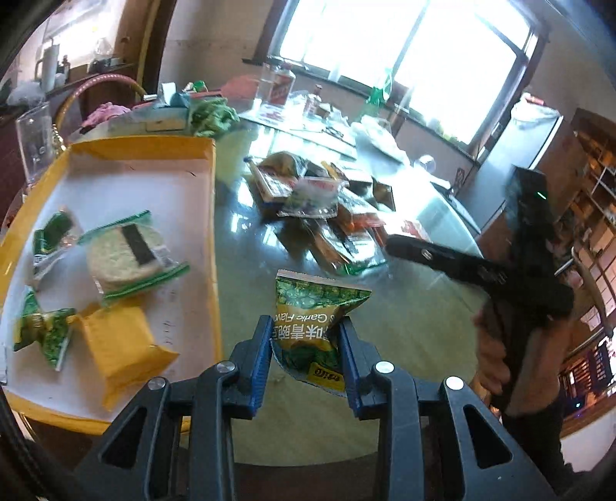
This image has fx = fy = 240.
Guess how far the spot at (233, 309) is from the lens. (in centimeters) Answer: Around 21.9 cm.
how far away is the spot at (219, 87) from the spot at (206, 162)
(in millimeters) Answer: It's about 1634 mm.
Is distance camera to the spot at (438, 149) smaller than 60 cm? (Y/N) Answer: N
